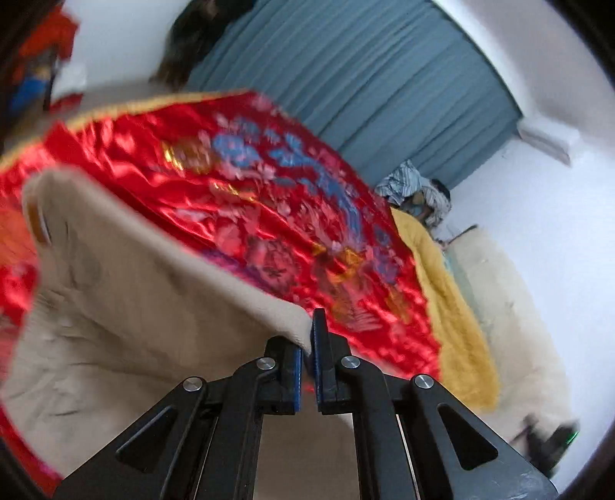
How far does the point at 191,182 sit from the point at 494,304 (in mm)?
1497

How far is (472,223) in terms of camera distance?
170.7cm

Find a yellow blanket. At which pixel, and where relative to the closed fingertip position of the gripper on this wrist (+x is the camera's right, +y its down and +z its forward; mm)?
(450, 304), offset (718, 215, 851)

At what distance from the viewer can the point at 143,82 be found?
1292 mm

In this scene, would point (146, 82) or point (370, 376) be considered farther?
point (146, 82)

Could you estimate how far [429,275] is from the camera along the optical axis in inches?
45.26

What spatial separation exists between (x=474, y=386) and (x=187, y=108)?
148.2 centimetres

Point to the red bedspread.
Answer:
[269, 215]

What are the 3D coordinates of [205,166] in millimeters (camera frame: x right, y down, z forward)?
(-226, -200, 482)

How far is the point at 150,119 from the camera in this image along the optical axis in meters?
0.433

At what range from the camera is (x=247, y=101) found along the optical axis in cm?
98.8

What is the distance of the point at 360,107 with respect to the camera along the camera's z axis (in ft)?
5.912

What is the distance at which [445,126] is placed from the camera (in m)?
1.734

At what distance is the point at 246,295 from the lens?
111 mm

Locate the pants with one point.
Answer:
[127, 308]

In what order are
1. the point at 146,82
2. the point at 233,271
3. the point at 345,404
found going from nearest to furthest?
1. the point at 345,404
2. the point at 233,271
3. the point at 146,82

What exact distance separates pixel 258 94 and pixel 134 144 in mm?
1150

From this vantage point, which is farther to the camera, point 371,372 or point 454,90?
point 454,90

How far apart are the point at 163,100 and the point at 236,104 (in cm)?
40.9

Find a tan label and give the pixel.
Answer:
(37, 225)

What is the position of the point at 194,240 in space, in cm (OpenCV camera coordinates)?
(-17.2, -2.0, 34.0)
